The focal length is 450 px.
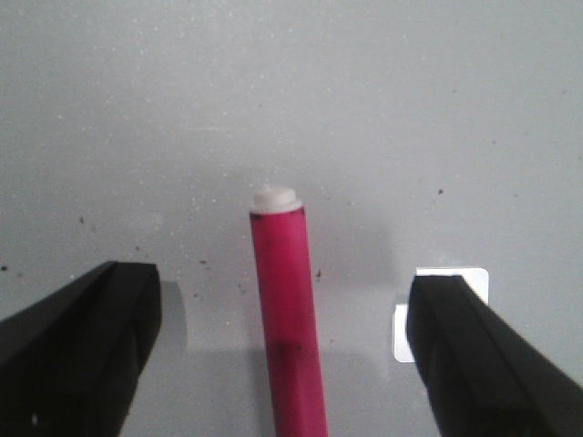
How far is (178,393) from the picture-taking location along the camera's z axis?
139 mm

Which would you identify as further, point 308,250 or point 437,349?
point 308,250

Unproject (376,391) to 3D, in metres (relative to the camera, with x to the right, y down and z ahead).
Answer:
(0.027, 0.062, 0.145)

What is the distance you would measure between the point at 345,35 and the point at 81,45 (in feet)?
0.251

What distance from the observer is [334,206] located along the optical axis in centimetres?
13.9

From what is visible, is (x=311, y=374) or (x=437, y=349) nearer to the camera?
(x=437, y=349)

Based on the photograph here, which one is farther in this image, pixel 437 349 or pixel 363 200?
pixel 363 200

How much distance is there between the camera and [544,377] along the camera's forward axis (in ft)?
0.245

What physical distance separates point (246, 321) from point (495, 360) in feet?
0.257

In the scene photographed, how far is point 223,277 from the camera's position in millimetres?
138

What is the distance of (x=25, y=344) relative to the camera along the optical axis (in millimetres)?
72

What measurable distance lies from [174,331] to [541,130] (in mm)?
131

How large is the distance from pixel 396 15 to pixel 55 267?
12.6cm

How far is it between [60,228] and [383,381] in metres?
0.110

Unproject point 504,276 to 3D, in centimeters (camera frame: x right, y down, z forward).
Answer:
(6.9, 2.5, 14.6)

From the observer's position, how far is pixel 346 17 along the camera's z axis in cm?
13.5

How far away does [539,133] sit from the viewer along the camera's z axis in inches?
5.63

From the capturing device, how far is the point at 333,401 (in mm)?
144

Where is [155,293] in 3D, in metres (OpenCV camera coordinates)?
(-0.032, 0.022, 0.105)

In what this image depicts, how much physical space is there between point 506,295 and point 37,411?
0.439ft

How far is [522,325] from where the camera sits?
14.8 cm
